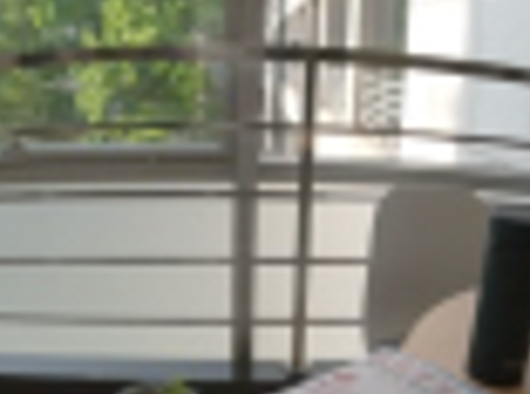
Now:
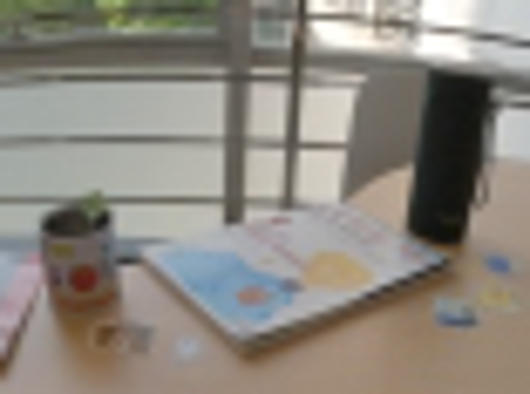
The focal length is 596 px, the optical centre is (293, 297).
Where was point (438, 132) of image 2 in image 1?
[503, 280]
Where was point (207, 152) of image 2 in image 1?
[214, 272]
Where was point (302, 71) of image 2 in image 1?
[311, 186]
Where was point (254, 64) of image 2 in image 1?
[262, 180]
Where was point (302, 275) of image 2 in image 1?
out of view
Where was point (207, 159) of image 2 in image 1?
[214, 279]
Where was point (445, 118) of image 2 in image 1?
[512, 267]
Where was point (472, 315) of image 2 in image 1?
out of view
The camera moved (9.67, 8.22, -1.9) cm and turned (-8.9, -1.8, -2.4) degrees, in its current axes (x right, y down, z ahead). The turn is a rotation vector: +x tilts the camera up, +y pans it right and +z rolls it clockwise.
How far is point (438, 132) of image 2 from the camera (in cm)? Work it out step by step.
In image 1: (503, 280)
Lens distortion: too large to triangulate
Depth: about 66.9 cm
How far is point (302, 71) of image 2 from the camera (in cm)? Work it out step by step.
In image 1: (311, 186)
Lens distortion: too large to triangulate
Depth: about 173.0 cm
